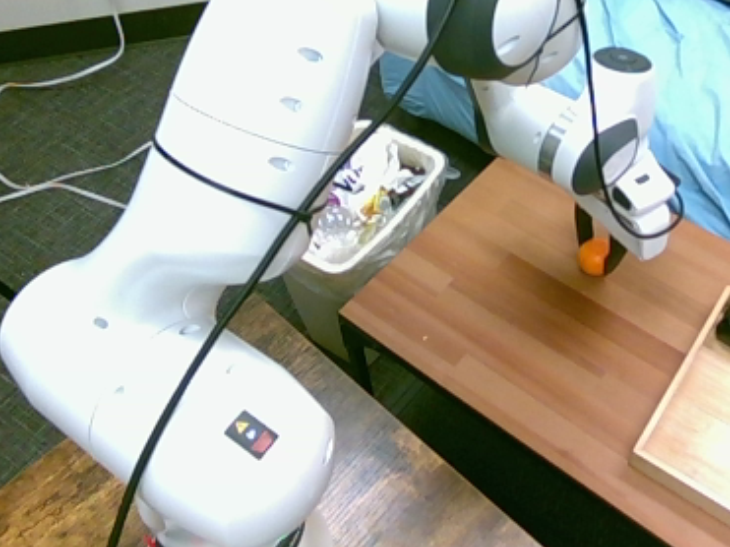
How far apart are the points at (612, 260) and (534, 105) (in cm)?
29.5
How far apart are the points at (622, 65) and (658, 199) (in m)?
0.177
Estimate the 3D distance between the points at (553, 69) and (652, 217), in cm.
34.0
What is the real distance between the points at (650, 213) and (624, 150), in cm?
12.5
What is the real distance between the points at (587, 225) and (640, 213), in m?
0.154
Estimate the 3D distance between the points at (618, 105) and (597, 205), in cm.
20.5
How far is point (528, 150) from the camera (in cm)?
87.7
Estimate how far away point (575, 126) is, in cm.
84.7
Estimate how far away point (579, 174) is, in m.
0.846
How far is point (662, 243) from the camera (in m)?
0.976
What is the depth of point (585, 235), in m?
1.106
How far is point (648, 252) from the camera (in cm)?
97.2
